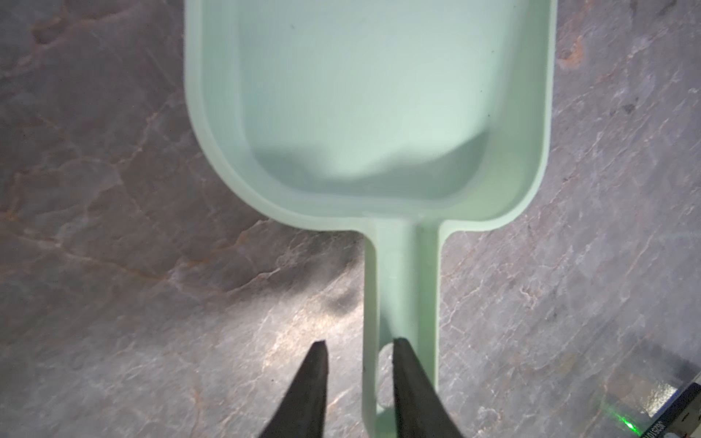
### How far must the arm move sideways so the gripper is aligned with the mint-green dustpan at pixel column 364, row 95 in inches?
Right by 0.2 inches

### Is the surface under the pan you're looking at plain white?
No, it's a mottled grey and brown surface with a marble-like veined pattern.

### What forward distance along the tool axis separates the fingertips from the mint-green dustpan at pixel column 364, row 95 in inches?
2.2 inches

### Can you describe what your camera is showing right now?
A pale green dustpan-like item with a handle lies on a grey-brown, marble-patterned surface, with its wide end running out of the top of the view. Two dark gripper fingers reach in from the bottom, close to the handle. In the bottom right corner there's part of a dark object beside a clear or shiny area with a small bright green light.

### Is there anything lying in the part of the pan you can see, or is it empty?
The part of the pan in view looks empty.

